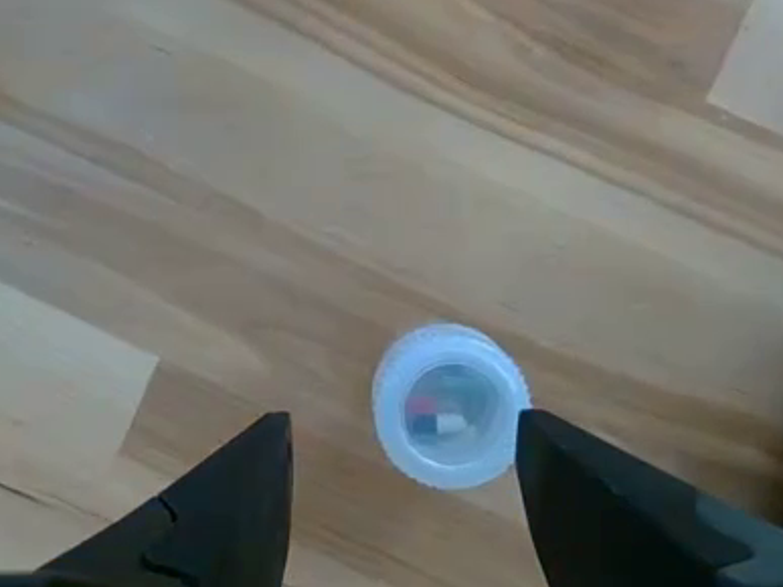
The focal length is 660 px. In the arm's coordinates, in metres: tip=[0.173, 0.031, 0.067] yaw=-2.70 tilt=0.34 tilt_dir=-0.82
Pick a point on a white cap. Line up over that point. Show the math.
White cap: pixel (448, 405)
Going straight down, the gripper lands at: (420, 383)
Offset right in the picture ≈ 0.008 m
Offset up in the picture ≈ -0.007 m
Picture right, in the arm's axes = (cos(yaw), sin(yaw)) = (cos(-2.70), sin(-2.70)) = (-0.904, -0.427)
Picture up, in the arm's axes = (-sin(yaw), cos(yaw)) = (0.427, -0.904)
Move = offset right × picture right + offset up × picture up = 0.008 × (-0.904, -0.427) + (-0.007) × (0.427, -0.904) = (-0.010, 0.003) m
New position = tip + move = (0.173, 0.031) + (-0.010, 0.003) = (0.163, 0.034) m
Distance to move = √((-0.010)² + 0.003²) = 0.010 m
Already lined up (within 0.02 m)? 0.010 < 0.02, so yes
